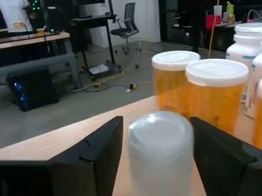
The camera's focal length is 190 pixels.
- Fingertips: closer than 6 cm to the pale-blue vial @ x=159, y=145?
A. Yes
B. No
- A. Yes
